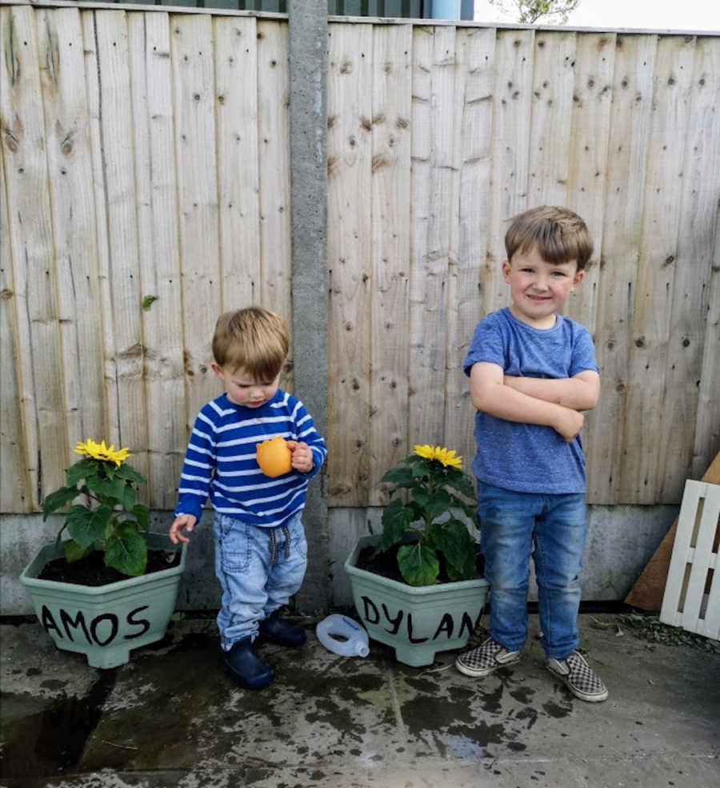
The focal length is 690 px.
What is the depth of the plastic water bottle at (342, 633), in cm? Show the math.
Opposite edges: (316, 635), (368, 636)
Actual size ~ 22.3 cm
Size in pixels = sqrt((368 - 316)**2 + (636 - 635)**2) = 52 px
Distance from the camera = focal length * actual size / size in pixels = 690 * 22.3 / 52 = 295.9 cm
